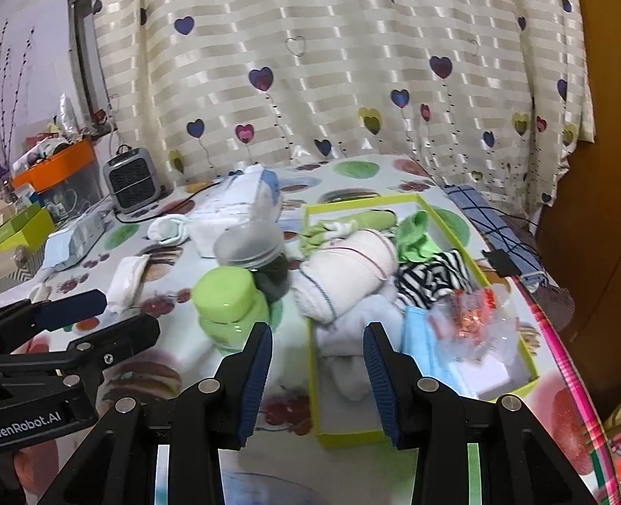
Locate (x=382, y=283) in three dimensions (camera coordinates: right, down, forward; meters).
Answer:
(0.053, 0.023, 0.208)

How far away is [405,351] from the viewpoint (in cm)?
17.2

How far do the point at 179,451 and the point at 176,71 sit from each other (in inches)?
28.66

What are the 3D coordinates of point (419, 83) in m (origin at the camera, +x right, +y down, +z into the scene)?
(0.267, -0.420, 0.588)

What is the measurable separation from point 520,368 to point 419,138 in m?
0.64

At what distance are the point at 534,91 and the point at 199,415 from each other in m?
0.98

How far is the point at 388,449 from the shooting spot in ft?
0.49

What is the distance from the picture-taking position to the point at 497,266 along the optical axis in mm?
270

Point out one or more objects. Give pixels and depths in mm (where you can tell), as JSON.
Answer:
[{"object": "yellow-green box", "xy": [317, 393]}, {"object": "blue mask", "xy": [419, 342], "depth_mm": 174}, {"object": "rolled white towel", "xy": [349, 267], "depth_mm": 199}, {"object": "crinkled plastic packet", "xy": [476, 313], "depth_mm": 174}, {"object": "striped black-and-white cloth", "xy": [434, 277], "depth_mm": 236}]

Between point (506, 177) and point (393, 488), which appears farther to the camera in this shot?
point (506, 177)

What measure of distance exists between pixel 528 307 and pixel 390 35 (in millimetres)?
615

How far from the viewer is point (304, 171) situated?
56.9cm

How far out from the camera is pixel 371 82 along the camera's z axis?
58.7 cm

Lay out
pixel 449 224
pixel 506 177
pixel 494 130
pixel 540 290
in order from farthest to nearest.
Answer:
1. pixel 506 177
2. pixel 494 130
3. pixel 540 290
4. pixel 449 224

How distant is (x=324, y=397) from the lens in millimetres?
185

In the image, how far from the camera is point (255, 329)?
0.369ft

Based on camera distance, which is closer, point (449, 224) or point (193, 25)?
point (449, 224)

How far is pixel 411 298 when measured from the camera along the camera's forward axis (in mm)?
235
